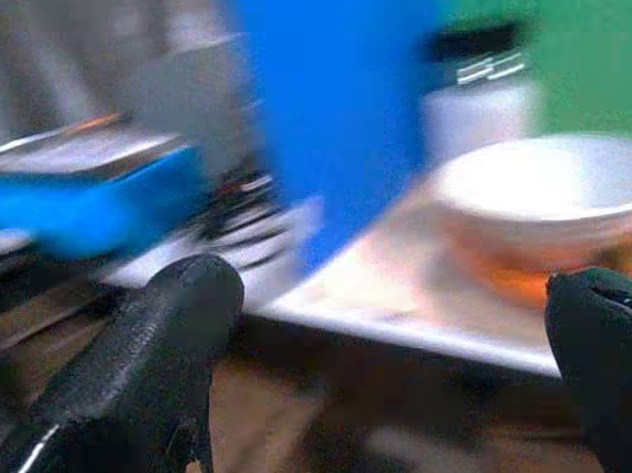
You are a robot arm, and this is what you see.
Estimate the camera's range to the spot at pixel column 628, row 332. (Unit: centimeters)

I'd say 6.9cm.

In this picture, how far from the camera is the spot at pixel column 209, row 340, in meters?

0.083m or so.

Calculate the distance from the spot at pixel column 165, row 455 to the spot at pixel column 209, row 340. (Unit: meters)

It's about 0.019m.

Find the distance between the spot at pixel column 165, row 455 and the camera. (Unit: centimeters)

Around 7.0cm.

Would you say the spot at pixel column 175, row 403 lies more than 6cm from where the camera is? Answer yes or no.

yes

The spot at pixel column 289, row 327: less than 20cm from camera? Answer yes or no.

no

